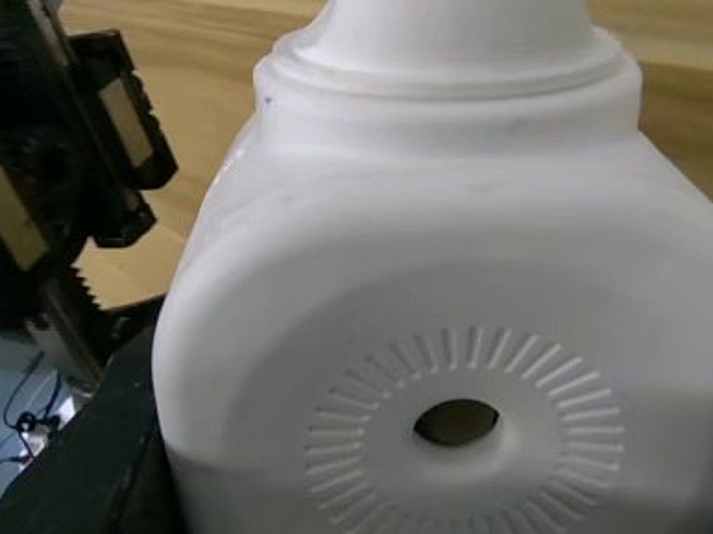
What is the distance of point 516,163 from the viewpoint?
6.0 centimetres

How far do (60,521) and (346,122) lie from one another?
0.041 meters

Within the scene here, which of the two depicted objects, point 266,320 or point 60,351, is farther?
point 60,351

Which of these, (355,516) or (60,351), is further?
(60,351)

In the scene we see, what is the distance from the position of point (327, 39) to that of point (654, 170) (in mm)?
31

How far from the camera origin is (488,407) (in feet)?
0.229

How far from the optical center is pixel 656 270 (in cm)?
6.0

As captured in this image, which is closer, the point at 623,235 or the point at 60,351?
the point at 623,235

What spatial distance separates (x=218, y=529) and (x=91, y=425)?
0.016 metres

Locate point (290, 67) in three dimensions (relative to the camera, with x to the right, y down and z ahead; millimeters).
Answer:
(-6, -18, 65)

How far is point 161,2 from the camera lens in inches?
18.54

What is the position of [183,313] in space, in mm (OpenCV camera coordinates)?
(-15, 4, 62)

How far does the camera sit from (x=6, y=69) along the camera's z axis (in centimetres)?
12.5

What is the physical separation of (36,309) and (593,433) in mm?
101

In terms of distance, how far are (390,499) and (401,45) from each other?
0.043 meters

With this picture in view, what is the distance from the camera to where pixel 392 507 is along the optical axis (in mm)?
72

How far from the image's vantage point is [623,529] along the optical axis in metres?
0.071

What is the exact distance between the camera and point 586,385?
0.212ft

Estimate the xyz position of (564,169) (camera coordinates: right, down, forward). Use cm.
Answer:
(1.7, -0.8, 6.0)

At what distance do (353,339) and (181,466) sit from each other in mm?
21

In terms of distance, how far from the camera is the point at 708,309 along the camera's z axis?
6.2 centimetres
